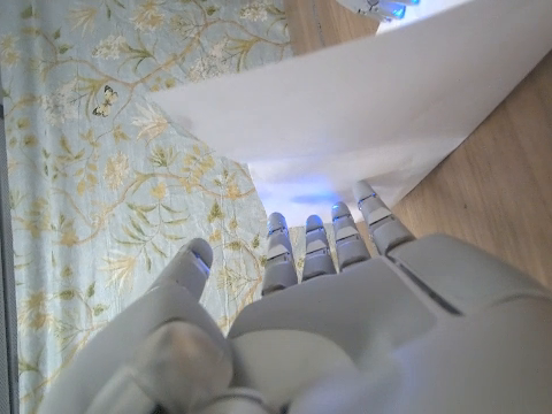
depth gap pixel 101,30 vs pixel 230,271: 132 mm.
camera-to-pixel 76,91 distance: 747 mm.
est. distance pixel 230,271 to pixel 514,327: 627 mm.
